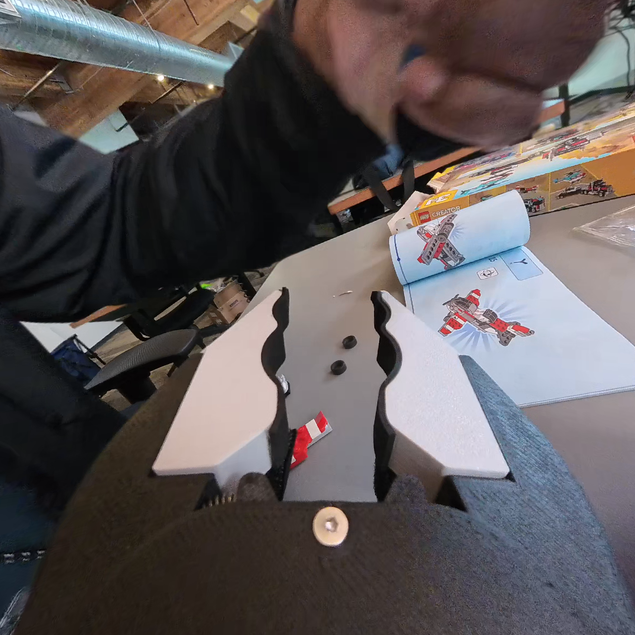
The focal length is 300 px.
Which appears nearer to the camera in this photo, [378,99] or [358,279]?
[378,99]

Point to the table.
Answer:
(593, 447)

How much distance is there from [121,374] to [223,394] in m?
0.511

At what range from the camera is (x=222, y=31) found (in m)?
4.625

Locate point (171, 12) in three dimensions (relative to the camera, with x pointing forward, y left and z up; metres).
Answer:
(3.752, 1.754, 3.683)

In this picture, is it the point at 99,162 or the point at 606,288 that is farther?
the point at 99,162

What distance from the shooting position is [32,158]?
0.838ft

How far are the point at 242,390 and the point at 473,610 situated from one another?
6.2cm

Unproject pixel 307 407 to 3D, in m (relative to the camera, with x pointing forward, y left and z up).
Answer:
(0.256, 0.008, -0.076)

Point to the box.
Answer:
(578, 164)

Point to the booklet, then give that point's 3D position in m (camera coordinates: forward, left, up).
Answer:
(516, 330), at (0.217, -0.149, -0.010)

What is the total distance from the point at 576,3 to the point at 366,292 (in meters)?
0.309

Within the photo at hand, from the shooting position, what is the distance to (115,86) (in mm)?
4387

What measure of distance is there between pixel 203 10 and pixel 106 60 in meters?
1.579

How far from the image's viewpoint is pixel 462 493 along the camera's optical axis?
0.058 m

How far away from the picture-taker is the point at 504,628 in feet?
0.129

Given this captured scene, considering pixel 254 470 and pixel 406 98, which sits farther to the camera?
pixel 406 98

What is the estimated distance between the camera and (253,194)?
0.212 meters

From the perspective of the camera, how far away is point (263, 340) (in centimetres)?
10.0

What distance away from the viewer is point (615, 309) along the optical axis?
193mm
